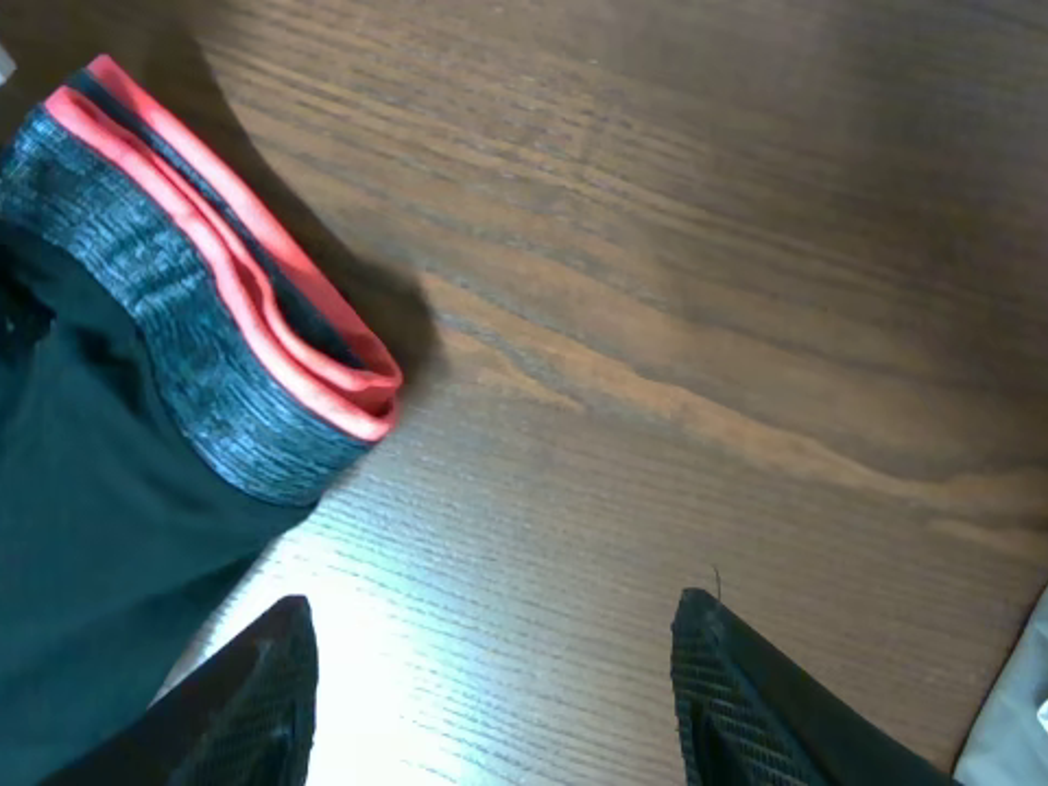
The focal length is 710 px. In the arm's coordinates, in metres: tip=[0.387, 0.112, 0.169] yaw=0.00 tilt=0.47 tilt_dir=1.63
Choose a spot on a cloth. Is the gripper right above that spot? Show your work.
Cloth: at (99, 383)
Spot straight below the gripper: (505, 498)
Error right in the image ≈ -0.153 m
Error up in the image ≈ 0.043 m
Image right, in the arm's axes = (cos(yaw), sin(yaw)) = (cos(0.00), sin(0.00)) = (1.000, 0.000)
Image up, in the arm's axes = (-sin(yaw), cos(yaw)) = (0.000, 1.000)
Move = error right × image right + error up × image up = -0.153 × (1.000, 0.000) + 0.043 × (0.000, 1.000) = (-0.153, 0.043) m
Target = tip + move = (0.387, 0.112) + (-0.153, 0.043) = (0.234, 0.155) m
Length of the move = √((-0.153)² + 0.043²) = 0.159 m
Lined up (within 0.02 m)? 0.159 ≥ 0.02, so no
